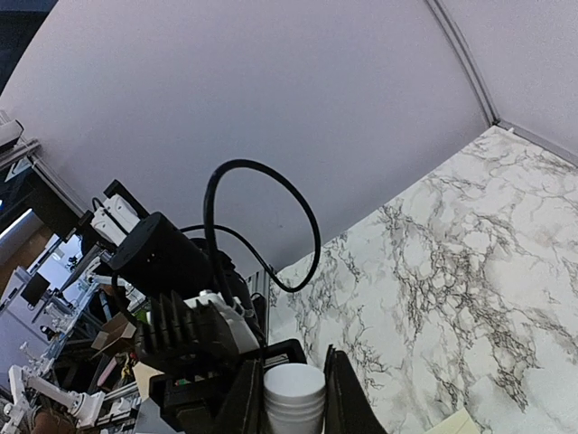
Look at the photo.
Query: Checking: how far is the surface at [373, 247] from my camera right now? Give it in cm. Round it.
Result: 64 centimeters
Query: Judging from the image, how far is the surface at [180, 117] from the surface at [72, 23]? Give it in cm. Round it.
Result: 38 centimeters
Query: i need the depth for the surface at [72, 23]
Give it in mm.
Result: 531 millimeters
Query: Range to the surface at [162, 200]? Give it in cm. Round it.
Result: 76 centimeters
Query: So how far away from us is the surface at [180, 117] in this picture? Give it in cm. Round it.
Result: 66 centimeters
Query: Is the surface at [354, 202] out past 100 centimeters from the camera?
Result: no
